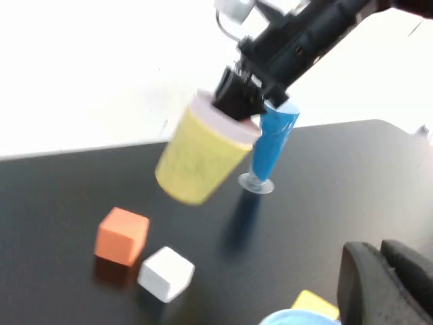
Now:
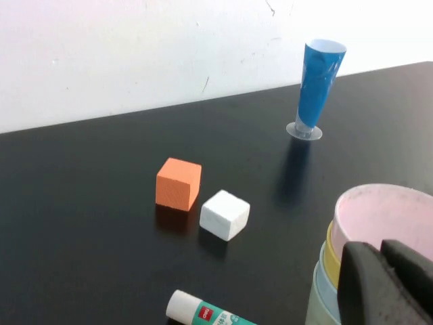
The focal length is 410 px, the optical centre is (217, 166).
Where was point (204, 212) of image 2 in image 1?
[144, 271]
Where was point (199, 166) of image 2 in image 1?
[146, 219]
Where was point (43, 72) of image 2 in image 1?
out of view
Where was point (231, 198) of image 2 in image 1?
[174, 256]
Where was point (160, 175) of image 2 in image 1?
[102, 226]
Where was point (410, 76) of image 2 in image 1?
[361, 134]
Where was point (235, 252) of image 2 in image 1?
[173, 315]
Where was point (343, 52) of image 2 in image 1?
[297, 113]
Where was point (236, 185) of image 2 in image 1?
[182, 239]
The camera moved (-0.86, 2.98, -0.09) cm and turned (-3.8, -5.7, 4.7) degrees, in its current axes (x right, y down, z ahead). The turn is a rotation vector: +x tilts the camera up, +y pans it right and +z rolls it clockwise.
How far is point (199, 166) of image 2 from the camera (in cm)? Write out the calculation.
Match in image 1: (146, 219)
Lens distortion: small
Without the rotation = (146, 219) rotated by (3.8, 5.7, -4.7) degrees = (191, 195)
Shift in y = 195 - 166 = 29 px
Pixels from centre = 195 - 166 = 29 px
Depth = (focal length · move down - pixels from centre · move ahead) / shift = (410 · 2.98 - 29 · (-0.09)) / 29 = (1221.8 - (-2.61)) / 29 = 1224.41 / 29 = 42.2 cm
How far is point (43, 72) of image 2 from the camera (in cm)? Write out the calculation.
Match in image 1: out of view, so can't triangulate
Depth by eye ≈ 51.2 cm
